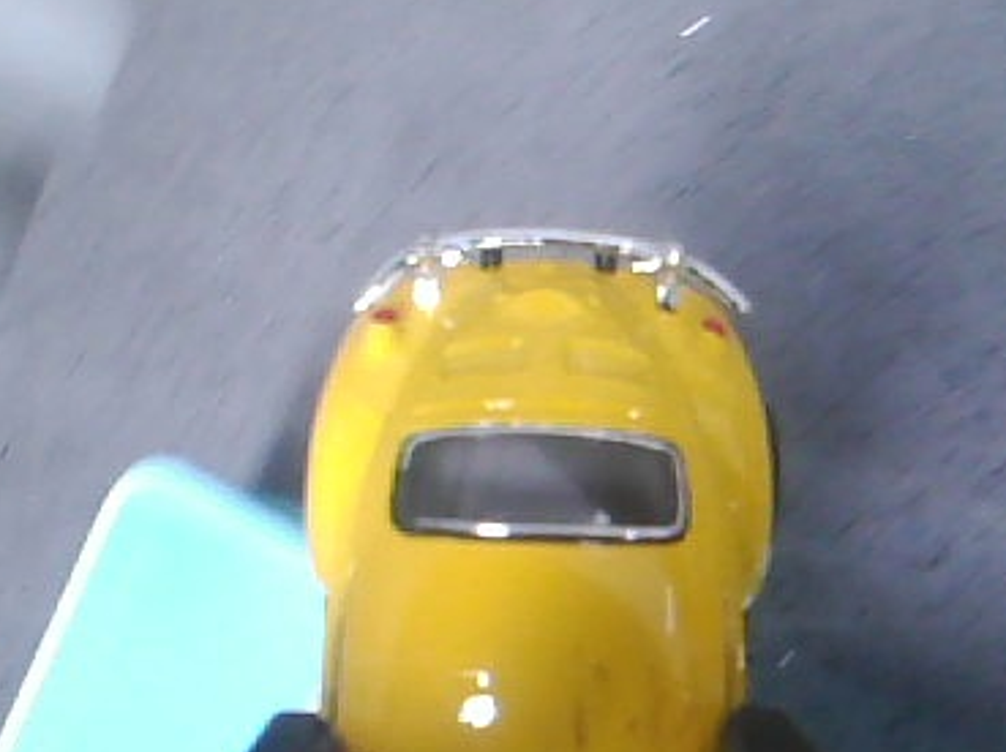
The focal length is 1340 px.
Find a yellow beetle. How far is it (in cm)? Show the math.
Pixel: (538, 489)
Edges: (324, 716), (719, 722)
Span in the image = √((719 − 324)² + (722 − 716)²) = 395 px
Real span ≈ 3.2 cm
Depth = focal length × real span / span in the image = 1340 × 3.2 / 395 = 10.9 cm
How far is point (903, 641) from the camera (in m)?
0.304
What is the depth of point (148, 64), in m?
0.435
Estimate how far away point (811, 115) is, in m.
0.335
